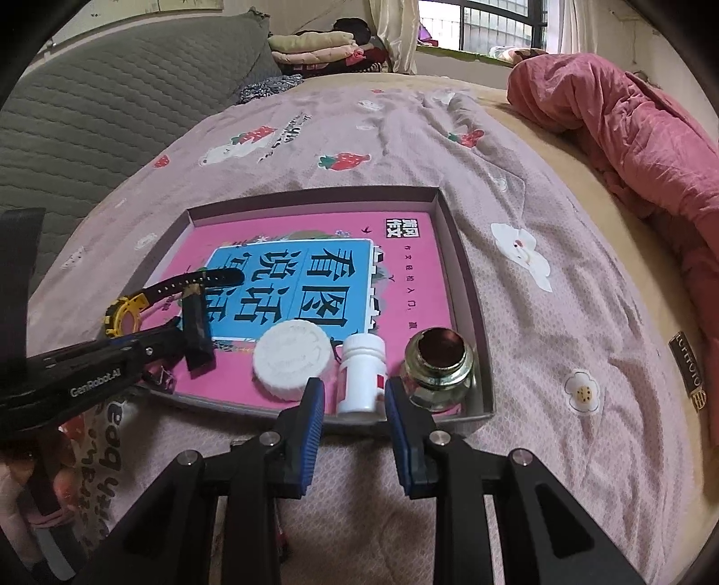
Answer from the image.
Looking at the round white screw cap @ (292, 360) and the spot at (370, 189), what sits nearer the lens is the round white screw cap @ (292, 360).
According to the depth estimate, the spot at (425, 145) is 37.6 cm from the camera.
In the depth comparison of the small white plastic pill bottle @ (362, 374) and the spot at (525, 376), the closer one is the small white plastic pill bottle @ (362, 374).
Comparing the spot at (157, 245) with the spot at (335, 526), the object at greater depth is the spot at (157, 245).
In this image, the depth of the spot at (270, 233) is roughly 26.8 cm.
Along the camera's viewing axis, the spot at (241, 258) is 24.8 cm out.
